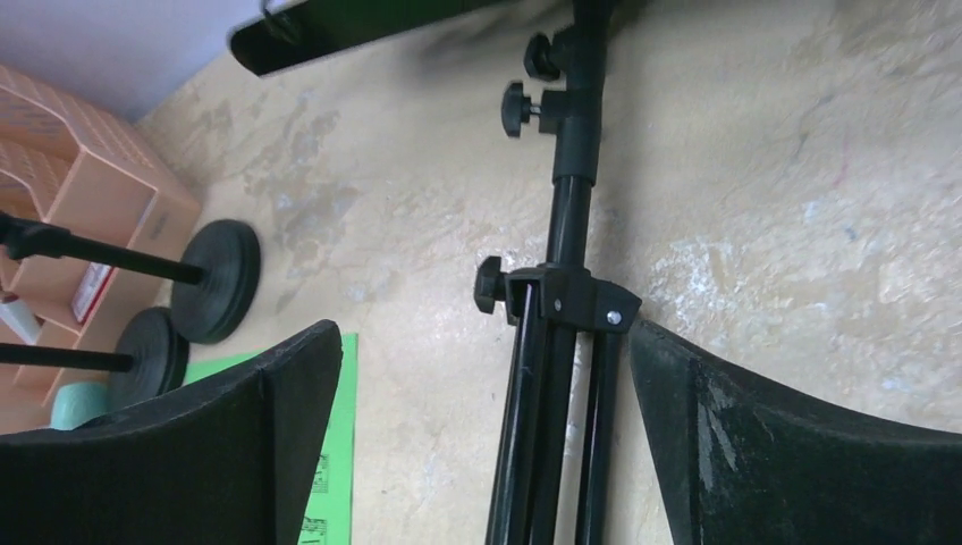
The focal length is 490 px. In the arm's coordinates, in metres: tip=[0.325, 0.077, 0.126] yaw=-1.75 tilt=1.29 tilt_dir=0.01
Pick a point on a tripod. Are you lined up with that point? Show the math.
Tripod: at (563, 303)
Spot straight below the gripper: (599, 371)
Offset right in the image ≈ -0.002 m
Offset up in the image ≈ 0.025 m
Image right, in the arm's axes = (cos(yaw), sin(yaw)) = (cos(-1.75), sin(-1.75)) = (-0.178, -0.984)
Image up, in the arm's axes = (-sin(yaw), cos(yaw)) = (0.984, -0.178)
Move = offset right * image right + offset up * image up = -0.002 * (-0.178, -0.984) + 0.025 * (0.984, -0.178) = (0.025, -0.002) m
Target = tip + move = (0.325, 0.077) + (0.025, -0.002) = (0.350, 0.075) m
Length of the move = sqrt(0.025^2 + (-0.002)^2) = 0.025 m
Lined up (within 0.02 m)? 0.025 >= 0.02, so no
